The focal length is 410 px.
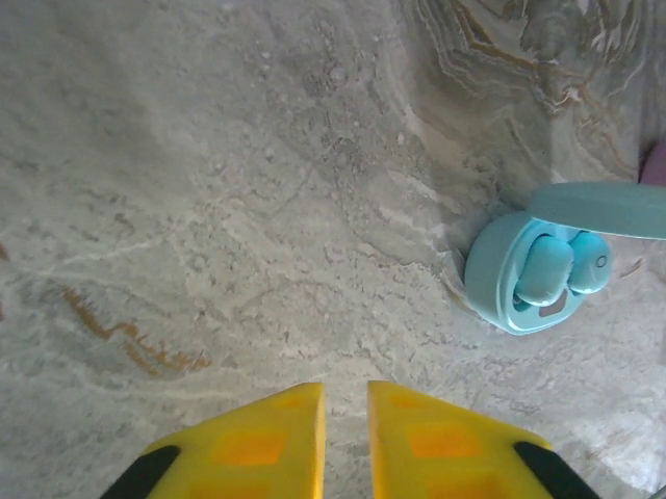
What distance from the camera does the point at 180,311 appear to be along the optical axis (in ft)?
0.281

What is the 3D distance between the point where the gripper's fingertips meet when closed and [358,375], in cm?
2.6

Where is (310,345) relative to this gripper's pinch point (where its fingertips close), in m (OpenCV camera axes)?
(-0.008, -0.010, 0.014)

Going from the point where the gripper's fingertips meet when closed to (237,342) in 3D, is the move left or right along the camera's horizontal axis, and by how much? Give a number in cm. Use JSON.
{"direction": "left", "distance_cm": 2.5}

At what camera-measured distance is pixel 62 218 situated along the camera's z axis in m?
0.070

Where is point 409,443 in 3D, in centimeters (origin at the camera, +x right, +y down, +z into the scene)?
(1.1, 3.1, 6.5)

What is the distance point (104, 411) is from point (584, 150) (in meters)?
0.179

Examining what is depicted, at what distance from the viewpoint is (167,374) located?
0.286ft

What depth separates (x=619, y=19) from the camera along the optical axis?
0.153m

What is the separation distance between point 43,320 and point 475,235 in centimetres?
11.7

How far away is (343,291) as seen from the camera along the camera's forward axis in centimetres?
10.9

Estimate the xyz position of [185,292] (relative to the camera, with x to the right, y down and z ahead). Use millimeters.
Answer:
(-32, 9, 85)

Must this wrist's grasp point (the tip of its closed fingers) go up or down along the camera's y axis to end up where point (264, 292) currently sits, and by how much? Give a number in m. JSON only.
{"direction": "up", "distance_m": 0.025}

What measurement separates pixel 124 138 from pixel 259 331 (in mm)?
50

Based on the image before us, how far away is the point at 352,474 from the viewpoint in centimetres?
12.7

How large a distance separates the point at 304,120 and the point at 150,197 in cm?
3.7

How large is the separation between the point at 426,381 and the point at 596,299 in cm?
11.6

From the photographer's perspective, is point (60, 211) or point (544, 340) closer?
point (60, 211)

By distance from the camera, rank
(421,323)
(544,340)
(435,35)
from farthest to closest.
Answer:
(544,340) > (421,323) > (435,35)

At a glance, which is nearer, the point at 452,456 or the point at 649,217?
the point at 452,456

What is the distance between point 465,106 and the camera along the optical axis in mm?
118

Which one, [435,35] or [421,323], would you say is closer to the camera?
[435,35]

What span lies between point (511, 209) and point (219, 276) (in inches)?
4.06

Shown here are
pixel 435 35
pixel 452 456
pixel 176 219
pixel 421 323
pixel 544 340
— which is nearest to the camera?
pixel 452 456

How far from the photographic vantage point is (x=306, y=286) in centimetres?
10.2

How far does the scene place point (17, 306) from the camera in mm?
69

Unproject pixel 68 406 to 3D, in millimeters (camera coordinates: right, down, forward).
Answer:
(-52, 30, 78)
